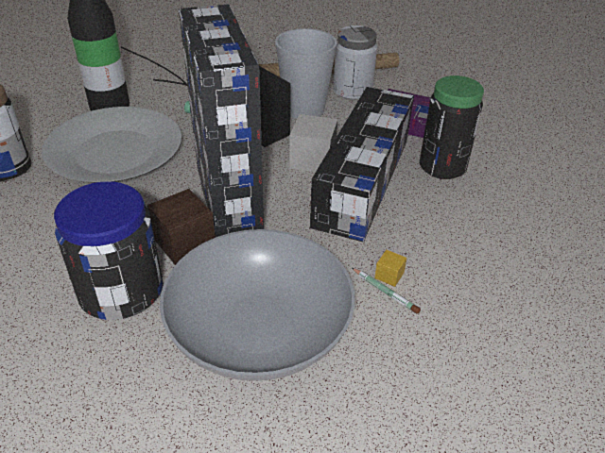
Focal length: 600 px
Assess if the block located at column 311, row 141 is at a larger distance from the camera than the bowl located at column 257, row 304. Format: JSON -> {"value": true}
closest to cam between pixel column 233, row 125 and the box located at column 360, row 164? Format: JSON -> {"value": "pixel column 233, row 125"}
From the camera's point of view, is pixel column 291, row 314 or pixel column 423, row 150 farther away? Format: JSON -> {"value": "pixel column 423, row 150"}
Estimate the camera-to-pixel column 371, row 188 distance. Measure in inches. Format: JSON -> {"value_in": 25.6}
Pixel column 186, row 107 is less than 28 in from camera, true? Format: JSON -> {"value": false}
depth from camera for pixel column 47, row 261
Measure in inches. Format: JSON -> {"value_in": 26.0}
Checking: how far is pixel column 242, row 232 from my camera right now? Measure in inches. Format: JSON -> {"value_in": 24.9}
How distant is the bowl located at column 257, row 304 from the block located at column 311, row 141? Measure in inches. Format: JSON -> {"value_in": 9.7}
